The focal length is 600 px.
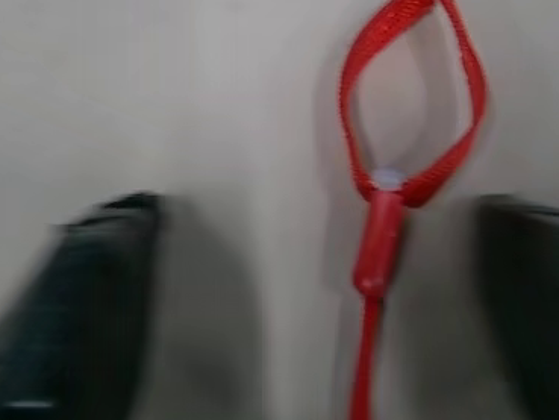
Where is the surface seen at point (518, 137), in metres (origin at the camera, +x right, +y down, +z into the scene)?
(0.042, -0.013, 0.107)

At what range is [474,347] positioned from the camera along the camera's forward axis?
9.7 cm

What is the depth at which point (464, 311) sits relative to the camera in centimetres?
9.8

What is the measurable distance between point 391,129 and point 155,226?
0.05m

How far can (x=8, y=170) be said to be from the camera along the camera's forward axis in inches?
4.42

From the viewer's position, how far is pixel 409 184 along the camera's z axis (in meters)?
0.10

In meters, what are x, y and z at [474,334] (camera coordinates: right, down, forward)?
(0.031, 0.019, 0.097)

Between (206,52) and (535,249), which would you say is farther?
(206,52)

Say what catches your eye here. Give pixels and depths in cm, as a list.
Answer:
- red keychain [411,88]: 11.1 cm

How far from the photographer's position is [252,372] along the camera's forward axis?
0.10 metres

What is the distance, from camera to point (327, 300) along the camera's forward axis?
100 millimetres

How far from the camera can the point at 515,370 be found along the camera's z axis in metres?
0.08

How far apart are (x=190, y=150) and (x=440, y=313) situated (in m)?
0.05

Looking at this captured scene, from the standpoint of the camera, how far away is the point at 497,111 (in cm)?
10.9

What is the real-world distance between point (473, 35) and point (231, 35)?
4.7 cm

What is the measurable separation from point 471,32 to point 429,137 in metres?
0.02
